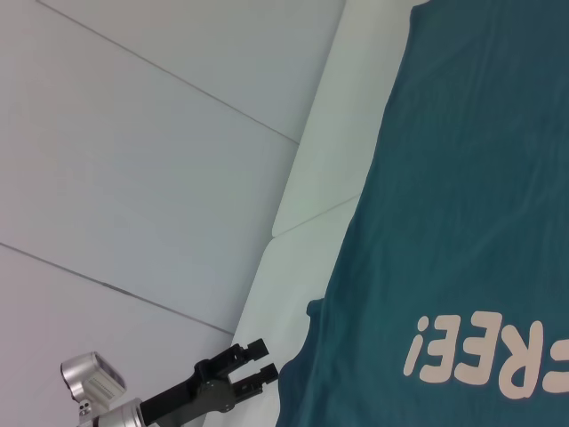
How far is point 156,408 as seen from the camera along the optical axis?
0.594 metres

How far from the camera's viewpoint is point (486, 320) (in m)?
0.390

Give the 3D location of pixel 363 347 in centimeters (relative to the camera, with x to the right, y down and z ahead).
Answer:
(6.9, 12.6, 51.4)

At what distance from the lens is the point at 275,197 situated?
987 millimetres

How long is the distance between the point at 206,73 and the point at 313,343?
573 millimetres

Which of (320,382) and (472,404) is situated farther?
(320,382)

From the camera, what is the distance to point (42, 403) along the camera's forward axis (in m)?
0.778

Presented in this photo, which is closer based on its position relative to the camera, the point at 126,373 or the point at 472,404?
the point at 472,404

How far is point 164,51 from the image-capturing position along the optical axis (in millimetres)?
940

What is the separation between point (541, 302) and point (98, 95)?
0.753 metres

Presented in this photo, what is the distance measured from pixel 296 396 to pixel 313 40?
29.07 inches

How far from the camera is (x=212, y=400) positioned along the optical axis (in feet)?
2.034

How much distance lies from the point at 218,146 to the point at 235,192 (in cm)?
8.8

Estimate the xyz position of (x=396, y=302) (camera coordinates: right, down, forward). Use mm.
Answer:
(98, 80, 499)

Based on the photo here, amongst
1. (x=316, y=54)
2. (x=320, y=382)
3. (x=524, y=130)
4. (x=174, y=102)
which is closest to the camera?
(x=524, y=130)

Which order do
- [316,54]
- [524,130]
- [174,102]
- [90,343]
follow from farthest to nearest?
[316,54]
[174,102]
[90,343]
[524,130]

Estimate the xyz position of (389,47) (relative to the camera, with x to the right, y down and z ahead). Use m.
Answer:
(0.148, -0.250, 0.806)

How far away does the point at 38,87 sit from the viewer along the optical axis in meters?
0.844

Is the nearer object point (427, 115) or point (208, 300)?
point (427, 115)

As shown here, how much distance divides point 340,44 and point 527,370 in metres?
0.844

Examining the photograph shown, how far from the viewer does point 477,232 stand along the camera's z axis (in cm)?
43.9

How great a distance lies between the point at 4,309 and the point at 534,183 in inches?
28.19

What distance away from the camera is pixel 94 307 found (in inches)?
32.62
